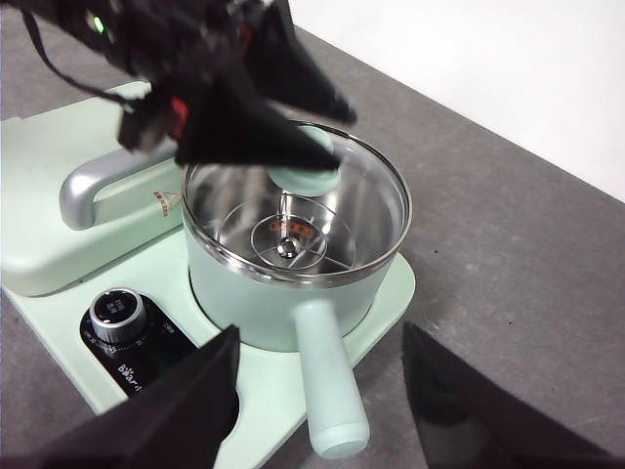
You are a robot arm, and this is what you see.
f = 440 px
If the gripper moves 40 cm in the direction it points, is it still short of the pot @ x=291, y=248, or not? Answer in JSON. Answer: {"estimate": false}
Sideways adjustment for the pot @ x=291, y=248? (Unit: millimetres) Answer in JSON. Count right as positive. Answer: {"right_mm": -22}
